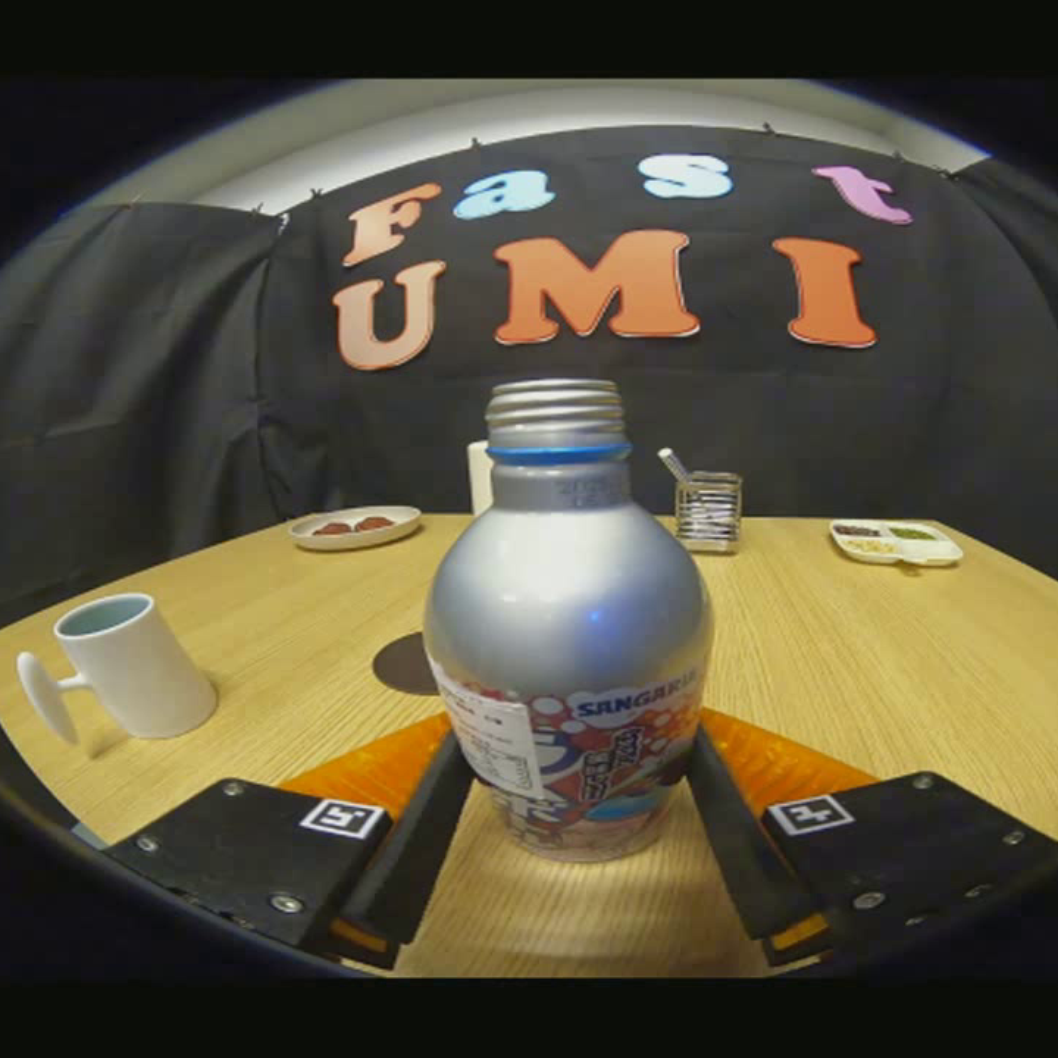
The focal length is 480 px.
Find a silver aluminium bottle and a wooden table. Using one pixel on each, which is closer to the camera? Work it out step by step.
Silver aluminium bottle: pixel (567, 603), depth ≈ 9.0 cm
Wooden table: pixel (904, 676), depth ≈ 25.6 cm
Comparison: 9.0 < 25.6
Answer: silver aluminium bottle
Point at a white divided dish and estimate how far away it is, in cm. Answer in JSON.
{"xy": [897, 541], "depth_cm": 51.4}
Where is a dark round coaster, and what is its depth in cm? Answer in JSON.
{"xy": [401, 664], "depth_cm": 32.0}
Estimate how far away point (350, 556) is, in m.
0.602
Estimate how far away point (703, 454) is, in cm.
88.7
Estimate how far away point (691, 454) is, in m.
0.892
